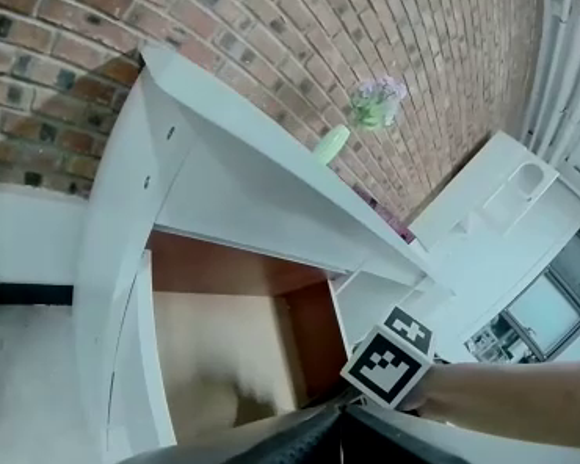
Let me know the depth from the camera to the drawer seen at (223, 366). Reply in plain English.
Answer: Depth: 282 mm.
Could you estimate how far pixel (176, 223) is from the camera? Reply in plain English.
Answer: Estimated at 176 mm.
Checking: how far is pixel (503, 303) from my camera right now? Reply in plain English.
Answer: Approximately 1941 mm.
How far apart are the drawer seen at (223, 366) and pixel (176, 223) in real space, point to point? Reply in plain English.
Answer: Roughly 209 mm in a straight line.
